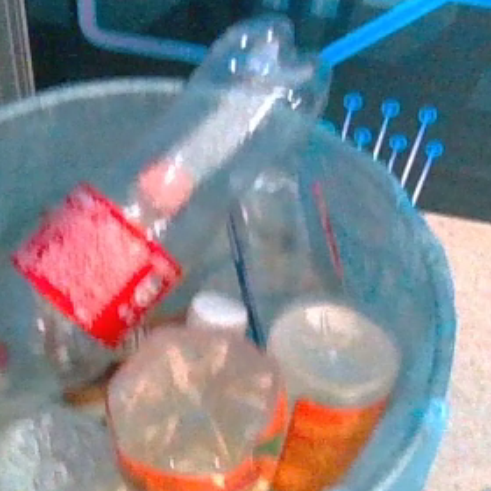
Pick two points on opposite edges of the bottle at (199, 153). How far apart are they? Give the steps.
Real span: about 15.3 cm
Opposite edges: (58, 308), (295, 49)
Span in the image = sqrt((295 - 58)^2 + (308 - 49)^2) = 351 px
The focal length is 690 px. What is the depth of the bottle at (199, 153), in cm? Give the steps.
Depth = focal length * real span / span in the image = 690 * 15.3 / 351 = 30.1 cm
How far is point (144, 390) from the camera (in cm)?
23.8
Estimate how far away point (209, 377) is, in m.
0.24
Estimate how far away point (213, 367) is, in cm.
24.6
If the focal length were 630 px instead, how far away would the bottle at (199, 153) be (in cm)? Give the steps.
Depth = focal length * real span / span in the image = 630 * 15.3 / 351 = 27.5 cm
